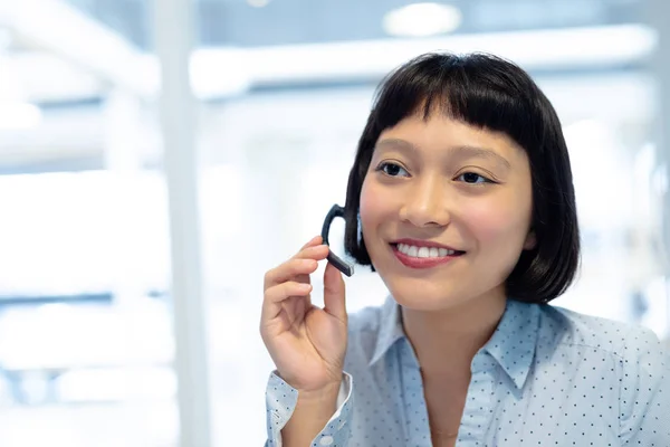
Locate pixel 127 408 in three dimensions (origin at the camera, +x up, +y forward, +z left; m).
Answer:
(-0.70, 2.59, 0.79)

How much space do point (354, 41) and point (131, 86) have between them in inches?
38.3

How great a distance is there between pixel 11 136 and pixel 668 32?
2179 mm

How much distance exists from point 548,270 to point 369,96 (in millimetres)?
1435

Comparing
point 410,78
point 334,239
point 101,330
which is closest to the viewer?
point 410,78

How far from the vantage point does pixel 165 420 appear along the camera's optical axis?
2.56 meters

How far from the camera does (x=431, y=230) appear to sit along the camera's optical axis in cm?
101

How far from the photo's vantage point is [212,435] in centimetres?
201

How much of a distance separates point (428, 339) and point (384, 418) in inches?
6.1

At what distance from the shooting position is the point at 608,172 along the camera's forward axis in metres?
2.21

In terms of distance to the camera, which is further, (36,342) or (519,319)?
(36,342)

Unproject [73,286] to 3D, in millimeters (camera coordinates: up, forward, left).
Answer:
(-232, 2498, 961)

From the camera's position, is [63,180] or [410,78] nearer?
[410,78]

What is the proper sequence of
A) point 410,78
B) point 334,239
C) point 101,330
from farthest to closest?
point 101,330 → point 334,239 → point 410,78

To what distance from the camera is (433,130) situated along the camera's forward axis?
102 cm

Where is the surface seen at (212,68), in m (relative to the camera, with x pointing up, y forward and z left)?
(0.53, 2.32, 0.42)

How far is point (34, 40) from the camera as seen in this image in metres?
2.34

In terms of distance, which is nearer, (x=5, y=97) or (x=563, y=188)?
(x=563, y=188)

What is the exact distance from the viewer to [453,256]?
1027mm

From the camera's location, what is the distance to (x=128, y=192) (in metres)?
2.39

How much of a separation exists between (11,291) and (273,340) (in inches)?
67.0

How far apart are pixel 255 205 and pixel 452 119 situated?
61.0 inches

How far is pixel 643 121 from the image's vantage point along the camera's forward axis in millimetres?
1967
